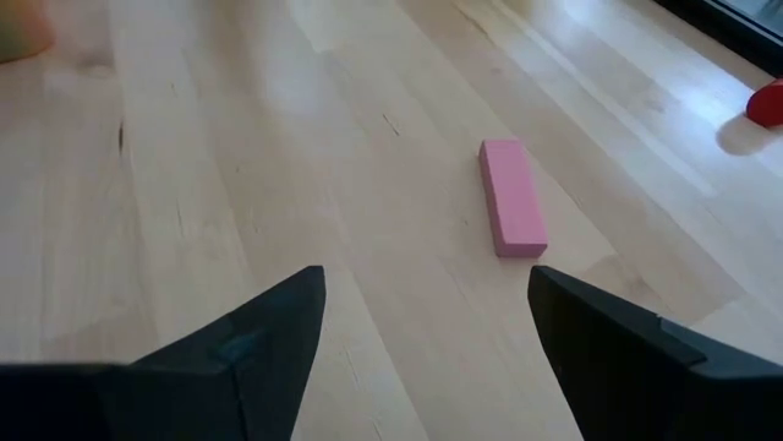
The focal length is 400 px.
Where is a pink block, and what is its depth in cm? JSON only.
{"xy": [512, 201], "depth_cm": 21.9}
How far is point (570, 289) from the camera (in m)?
0.089
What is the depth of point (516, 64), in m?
0.315
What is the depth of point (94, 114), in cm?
26.0
